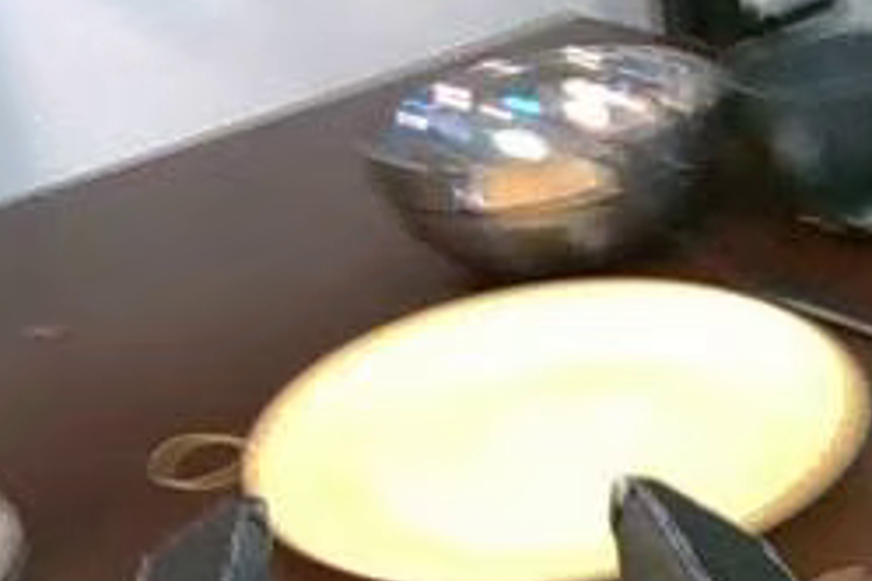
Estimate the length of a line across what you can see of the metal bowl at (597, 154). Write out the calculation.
Actual size ~ 14.8 cm
Opposite edges: (381, 187), (717, 136)
Size in pixels = sqrt((717 - 381)**2 + (187 - 136)**2) = 340 px
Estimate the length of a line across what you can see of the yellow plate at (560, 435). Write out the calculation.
Actual size ~ 20.9 cm
Opposite edges: (250, 487), (862, 385)
Size in pixels = sqrt((862 - 250)**2 + (487 - 385)**2) = 620 px
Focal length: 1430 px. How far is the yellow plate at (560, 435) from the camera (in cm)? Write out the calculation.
Depth = focal length * actual size / size in pixels = 1430 * 20.9 / 620 = 48.2 cm
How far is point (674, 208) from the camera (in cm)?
62.3
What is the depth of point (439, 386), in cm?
55.5
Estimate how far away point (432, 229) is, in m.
0.641
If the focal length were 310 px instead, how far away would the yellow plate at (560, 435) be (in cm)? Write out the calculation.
Depth = focal length * actual size / size in pixels = 310 * 20.9 / 620 = 10.4 cm
